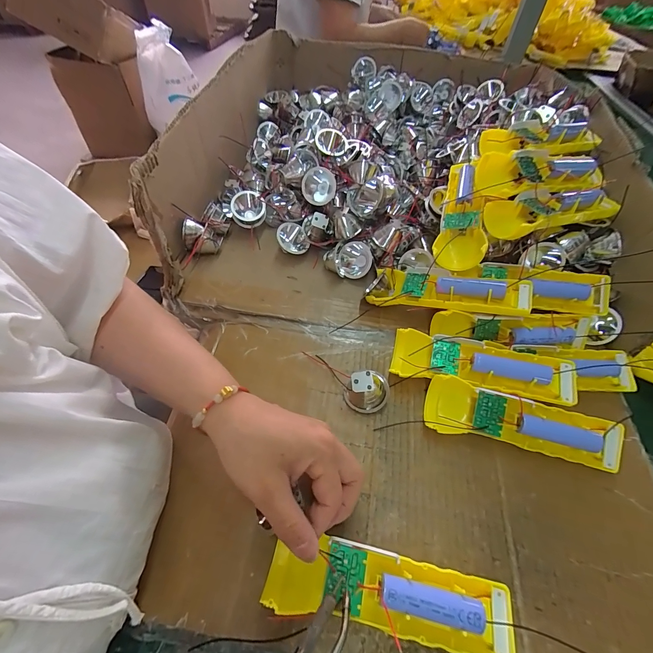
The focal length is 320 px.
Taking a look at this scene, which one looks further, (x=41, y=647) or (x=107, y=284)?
(x=107, y=284)

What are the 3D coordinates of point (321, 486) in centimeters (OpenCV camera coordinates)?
(-0.4, 10.6, 21.5)

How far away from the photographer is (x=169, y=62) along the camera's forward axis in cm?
107.9

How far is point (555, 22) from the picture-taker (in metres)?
0.793

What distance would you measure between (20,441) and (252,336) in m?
0.217

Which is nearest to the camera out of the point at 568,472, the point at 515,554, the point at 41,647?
the point at 41,647

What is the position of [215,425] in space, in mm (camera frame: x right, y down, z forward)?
(-74, 66, 217)

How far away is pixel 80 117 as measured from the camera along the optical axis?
116.2 centimetres

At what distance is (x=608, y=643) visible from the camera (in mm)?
208

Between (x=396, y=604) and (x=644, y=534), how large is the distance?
0.200 metres

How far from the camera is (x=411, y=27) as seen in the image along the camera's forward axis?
28.66 inches

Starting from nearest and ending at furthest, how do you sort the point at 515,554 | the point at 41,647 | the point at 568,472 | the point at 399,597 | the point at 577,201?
the point at 41,647 < the point at 399,597 < the point at 515,554 < the point at 568,472 < the point at 577,201

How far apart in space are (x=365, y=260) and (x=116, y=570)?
0.358 metres

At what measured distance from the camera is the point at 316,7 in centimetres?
67.8

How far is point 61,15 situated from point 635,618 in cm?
159.6

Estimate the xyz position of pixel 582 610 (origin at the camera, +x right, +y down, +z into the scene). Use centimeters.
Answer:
(17.3, 19.2, 21.9)

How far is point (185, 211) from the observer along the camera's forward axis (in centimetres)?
37.8

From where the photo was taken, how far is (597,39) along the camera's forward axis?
83.0 centimetres

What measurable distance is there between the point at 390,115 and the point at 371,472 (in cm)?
55.2

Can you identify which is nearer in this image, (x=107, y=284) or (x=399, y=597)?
(x=399, y=597)

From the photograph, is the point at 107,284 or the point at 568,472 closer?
the point at 107,284

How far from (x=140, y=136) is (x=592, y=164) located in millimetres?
1456

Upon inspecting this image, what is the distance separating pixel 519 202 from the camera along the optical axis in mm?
328
